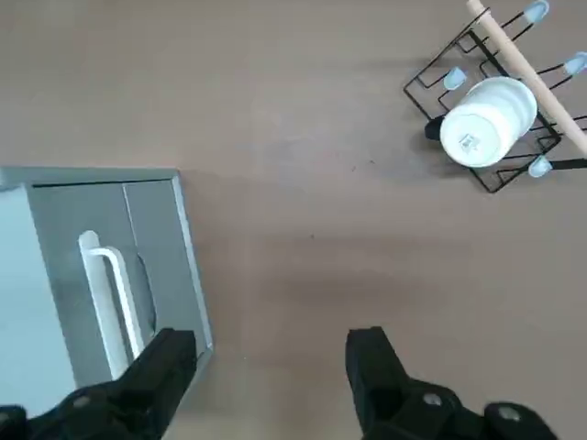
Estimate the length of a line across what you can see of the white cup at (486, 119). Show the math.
Actual span: about 8.4 cm
Edge pixels: (463, 98), (513, 144)
Apparent span = sqrt((513 - 463)^2 + (144 - 98)^2) = 68 px
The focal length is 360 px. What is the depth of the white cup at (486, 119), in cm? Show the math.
Distance = focal length * actual span / apparent span = 360 * 8.4 / 68 = 44.5 cm
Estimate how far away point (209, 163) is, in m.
0.626
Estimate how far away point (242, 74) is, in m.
0.599
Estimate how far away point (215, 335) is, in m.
0.670
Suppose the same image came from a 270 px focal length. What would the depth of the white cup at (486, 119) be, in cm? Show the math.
Distance = focal length * actual span / apparent span = 270 * 8.4 / 68 = 33.4 cm
